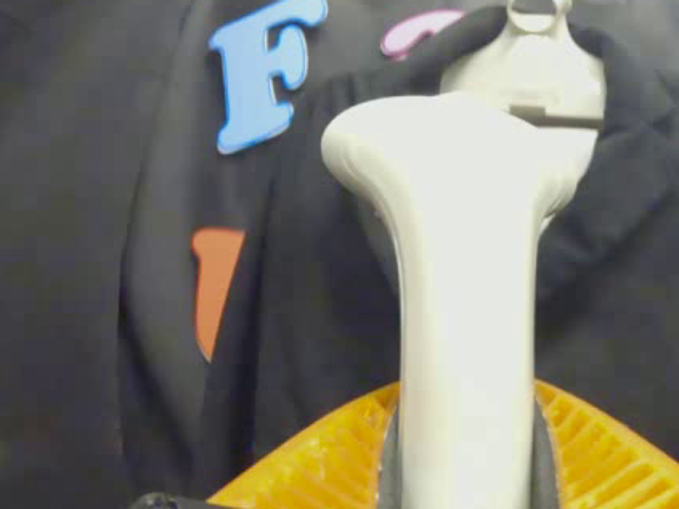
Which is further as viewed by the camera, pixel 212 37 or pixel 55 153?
pixel 212 37

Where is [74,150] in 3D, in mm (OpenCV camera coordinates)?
(-474, -178, 797)

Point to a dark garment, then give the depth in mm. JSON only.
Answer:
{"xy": [670, 268], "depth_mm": 278}

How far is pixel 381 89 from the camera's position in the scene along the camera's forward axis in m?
0.386

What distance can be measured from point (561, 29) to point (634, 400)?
33.6 centimetres

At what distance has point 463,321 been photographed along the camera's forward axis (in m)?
0.120

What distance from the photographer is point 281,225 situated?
0.398 metres

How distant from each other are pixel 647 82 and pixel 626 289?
18.1 centimetres

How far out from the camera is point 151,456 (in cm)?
89.4

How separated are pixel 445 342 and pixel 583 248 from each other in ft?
0.706

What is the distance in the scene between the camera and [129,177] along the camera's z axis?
35.39 inches

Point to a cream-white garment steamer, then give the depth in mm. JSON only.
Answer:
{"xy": [461, 301], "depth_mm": 123}

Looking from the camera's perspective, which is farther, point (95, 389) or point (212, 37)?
point (212, 37)

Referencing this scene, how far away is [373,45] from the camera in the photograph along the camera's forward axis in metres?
0.880

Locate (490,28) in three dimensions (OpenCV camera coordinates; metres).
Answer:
(0.119, -0.216, 0.380)

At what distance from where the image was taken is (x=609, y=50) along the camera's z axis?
33.6 centimetres

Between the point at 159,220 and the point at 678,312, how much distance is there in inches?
32.99

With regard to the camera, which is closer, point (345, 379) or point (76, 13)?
point (345, 379)

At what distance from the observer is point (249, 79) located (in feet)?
2.971
